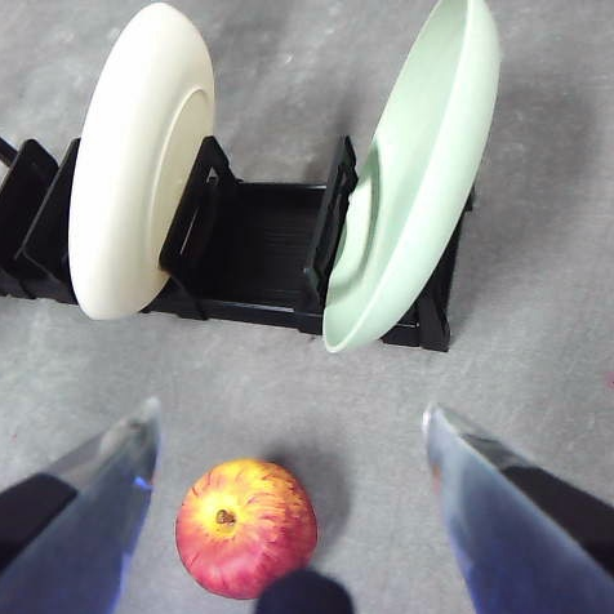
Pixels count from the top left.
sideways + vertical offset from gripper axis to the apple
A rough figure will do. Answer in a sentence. It needs 23 millimetres left and 137 millimetres down.
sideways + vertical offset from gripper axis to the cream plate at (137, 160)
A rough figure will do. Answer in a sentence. It needs 79 millimetres left and 35 millimetres up.
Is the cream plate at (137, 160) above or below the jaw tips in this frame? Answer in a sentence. In the frame, the cream plate at (137, 160) is above the jaw tips.
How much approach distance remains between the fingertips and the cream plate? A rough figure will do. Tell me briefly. Approx. 187 millimetres.
